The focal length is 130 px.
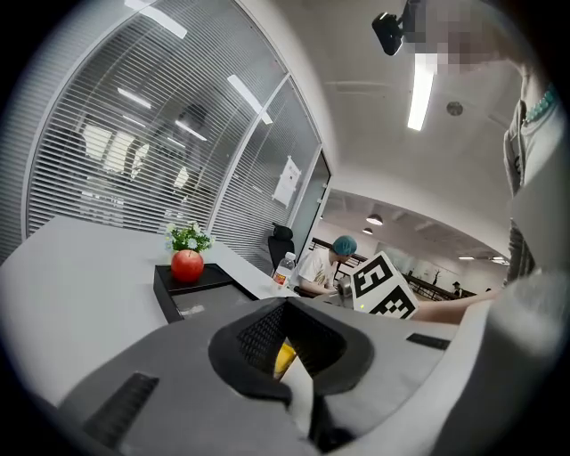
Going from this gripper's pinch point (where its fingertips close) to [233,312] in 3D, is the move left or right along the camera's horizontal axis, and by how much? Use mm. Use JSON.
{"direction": "left", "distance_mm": 41}

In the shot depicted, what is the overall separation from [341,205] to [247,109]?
442.5 centimetres

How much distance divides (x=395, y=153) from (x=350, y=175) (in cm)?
125.7

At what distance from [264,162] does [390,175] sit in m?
2.631

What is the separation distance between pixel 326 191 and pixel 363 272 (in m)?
2.640

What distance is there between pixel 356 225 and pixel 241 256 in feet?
14.500

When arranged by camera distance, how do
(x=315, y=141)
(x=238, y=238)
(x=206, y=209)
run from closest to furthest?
(x=206, y=209) < (x=238, y=238) < (x=315, y=141)

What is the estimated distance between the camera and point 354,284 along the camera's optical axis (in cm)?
16.3

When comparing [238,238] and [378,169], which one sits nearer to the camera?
[238,238]

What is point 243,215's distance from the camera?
1.105 m

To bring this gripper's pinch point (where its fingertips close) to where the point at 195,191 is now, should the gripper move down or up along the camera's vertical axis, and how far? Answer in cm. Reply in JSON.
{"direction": "up", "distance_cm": 28.4}

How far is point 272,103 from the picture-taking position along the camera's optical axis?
35.48 inches

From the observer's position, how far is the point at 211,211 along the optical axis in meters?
0.859

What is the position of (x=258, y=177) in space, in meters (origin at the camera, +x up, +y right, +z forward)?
(0.436, -0.232, 1.102)

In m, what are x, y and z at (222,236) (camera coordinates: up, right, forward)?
(-0.064, -0.494, 0.987)

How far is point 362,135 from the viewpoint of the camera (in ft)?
8.139

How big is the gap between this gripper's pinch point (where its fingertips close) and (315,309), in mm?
29

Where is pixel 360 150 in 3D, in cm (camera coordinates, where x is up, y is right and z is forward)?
(173.2, 166.3, 254.0)

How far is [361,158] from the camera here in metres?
2.502

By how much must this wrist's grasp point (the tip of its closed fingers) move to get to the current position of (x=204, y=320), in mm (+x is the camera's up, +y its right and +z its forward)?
(2, -54, -50)

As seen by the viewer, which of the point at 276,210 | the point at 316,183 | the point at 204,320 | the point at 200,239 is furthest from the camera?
the point at 316,183

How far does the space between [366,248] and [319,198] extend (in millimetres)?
3364

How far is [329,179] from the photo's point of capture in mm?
2573

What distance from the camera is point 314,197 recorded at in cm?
232.5

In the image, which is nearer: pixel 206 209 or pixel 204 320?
pixel 204 320

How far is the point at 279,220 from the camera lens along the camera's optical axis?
1.575m

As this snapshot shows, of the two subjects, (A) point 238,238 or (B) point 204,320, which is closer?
(B) point 204,320
